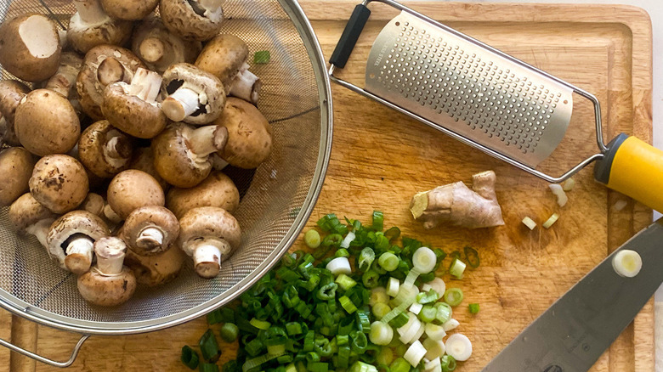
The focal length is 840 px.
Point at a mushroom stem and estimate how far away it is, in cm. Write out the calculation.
Pixel: (207, 140)
Endpoints: (188, 145), (227, 133)
Span in the image = √((227 − 188)² + (145 − 133)²) = 41 px
True span ≈ 2.4 cm
Depth = focal length × true span / span in the image = 840 × 2.4 / 41 = 49.2 cm
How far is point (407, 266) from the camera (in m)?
0.548
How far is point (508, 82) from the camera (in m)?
0.542
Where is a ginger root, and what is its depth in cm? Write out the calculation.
Pixel: (460, 204)
Endpoints: (410, 210), (496, 200)
Span in the image = √((496 − 410)² + (210 − 200)²) = 87 px
True span ≈ 5.6 cm
Depth = focal length × true span / span in the image = 840 × 5.6 / 87 = 54.1 cm
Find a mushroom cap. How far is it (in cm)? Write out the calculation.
Pixel: (92, 76)
Endpoints: (81, 105), (123, 47)
Span in the image = √((123 − 81)² + (105 − 47)²) = 72 px
True span ≈ 4.2 cm
Depth = focal length × true span / span in the image = 840 × 4.2 / 72 = 49.0 cm
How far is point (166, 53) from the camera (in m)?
0.502
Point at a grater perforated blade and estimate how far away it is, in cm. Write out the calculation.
Pixel: (468, 89)
Endpoints: (373, 45), (563, 133)
Span in the image = √((563 − 373)² + (133 − 45)²) = 209 px
True span ≈ 13.6 cm
Depth = focal length × true span / span in the image = 840 × 13.6 / 209 = 54.7 cm
